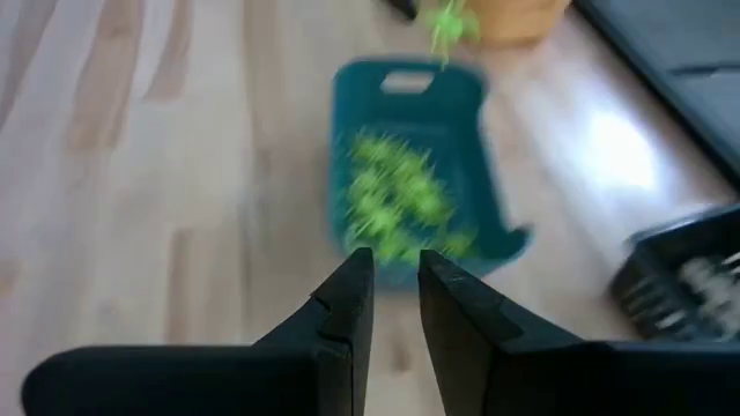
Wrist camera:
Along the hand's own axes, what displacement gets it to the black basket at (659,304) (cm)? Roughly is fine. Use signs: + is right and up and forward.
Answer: 14, -6, 7
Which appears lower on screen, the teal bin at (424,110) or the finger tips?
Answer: The finger tips
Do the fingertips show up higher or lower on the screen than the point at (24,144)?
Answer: Lower
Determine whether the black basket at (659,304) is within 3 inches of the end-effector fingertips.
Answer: Nope
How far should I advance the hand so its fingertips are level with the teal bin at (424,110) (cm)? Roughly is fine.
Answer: 20
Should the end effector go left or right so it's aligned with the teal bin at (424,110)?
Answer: right
